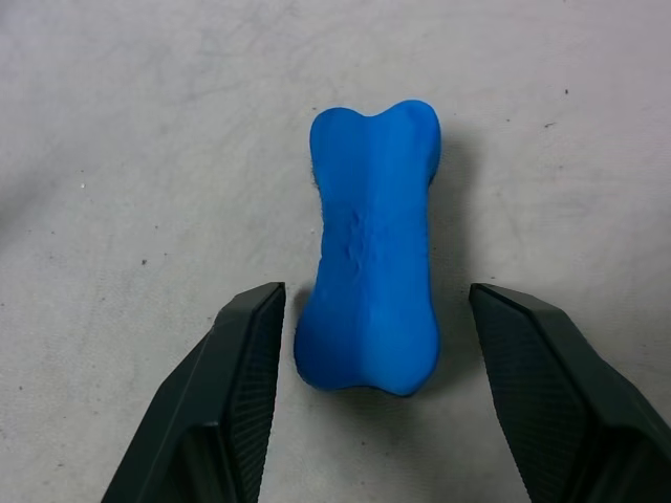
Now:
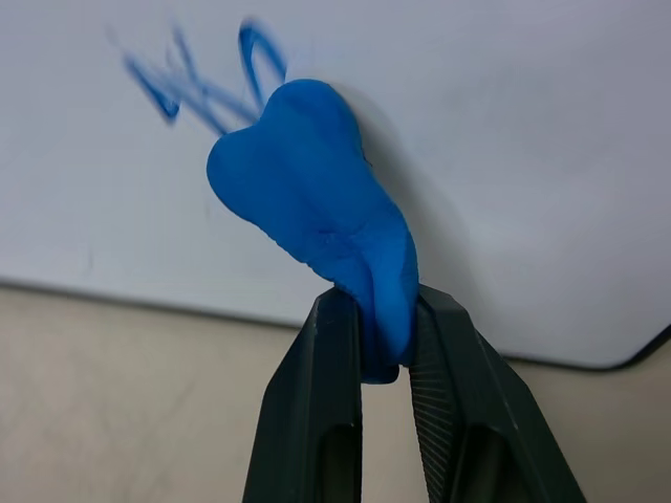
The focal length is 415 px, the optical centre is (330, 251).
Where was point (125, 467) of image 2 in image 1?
[237, 32]
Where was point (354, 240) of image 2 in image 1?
moved
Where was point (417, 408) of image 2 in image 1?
on the gripper
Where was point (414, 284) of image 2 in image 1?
on the gripper
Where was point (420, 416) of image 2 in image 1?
on the gripper
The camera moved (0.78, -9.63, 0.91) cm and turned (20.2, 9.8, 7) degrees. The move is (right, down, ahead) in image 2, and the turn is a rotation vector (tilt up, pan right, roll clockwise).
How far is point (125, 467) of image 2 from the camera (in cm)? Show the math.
In image 1: (237, 32)
Lens distortion: small
With the camera's turn undone = (237, 32) rotated by (-20.2, -9.8, -7) degrees = (156, 205)
Disparity in y = 205 - 467 = -262 px
Pixels from centre = 205 - 251 = -46 px
Depth = (focal length * move down - pixels from centre * move ahead) / disparity = (415 * (-9.63) - (-46) * 0.91) / (-262) = (-3996.45 - (-41.86)) / (-262) = -3954.59 / (-262) = 15.1 cm
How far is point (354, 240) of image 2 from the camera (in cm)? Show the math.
In image 1: it moved, so can't triangulate
Depth by eye ~ 9.4 cm
